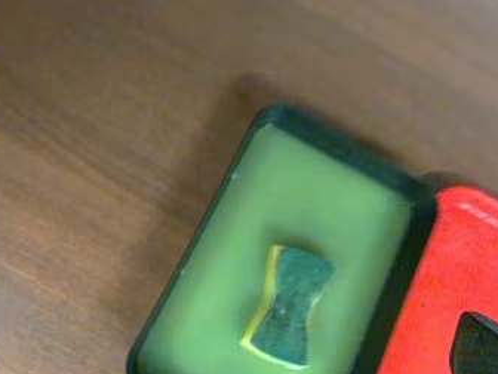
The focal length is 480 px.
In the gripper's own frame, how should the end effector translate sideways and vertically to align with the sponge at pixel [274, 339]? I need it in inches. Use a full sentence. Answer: To line the gripper up with the sponge at pixel [274, 339] in its own frame, it should move 1.8 inches to the right and 8.9 inches down.
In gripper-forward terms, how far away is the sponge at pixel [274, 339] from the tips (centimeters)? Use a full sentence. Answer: In the gripper's forward direction, the gap from the tips to the sponge at pixel [274, 339] measures 22.4 centimeters.
